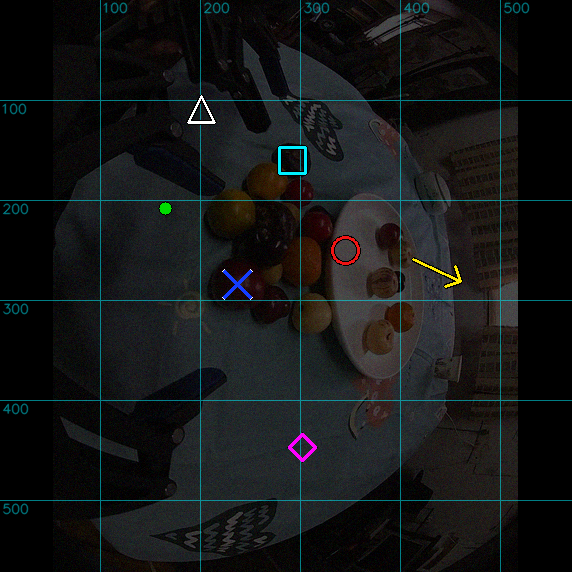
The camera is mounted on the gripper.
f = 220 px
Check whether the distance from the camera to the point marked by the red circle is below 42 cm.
yep
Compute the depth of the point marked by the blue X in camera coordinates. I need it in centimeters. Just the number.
15.0
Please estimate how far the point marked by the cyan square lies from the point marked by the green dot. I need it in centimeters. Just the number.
14.2
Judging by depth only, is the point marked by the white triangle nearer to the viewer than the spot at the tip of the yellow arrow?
yep
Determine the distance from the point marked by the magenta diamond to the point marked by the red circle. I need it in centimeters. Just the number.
24.3
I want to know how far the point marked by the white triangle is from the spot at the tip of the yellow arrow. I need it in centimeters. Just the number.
131.8
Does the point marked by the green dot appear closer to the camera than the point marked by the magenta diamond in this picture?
yep
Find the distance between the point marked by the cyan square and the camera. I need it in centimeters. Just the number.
21.2
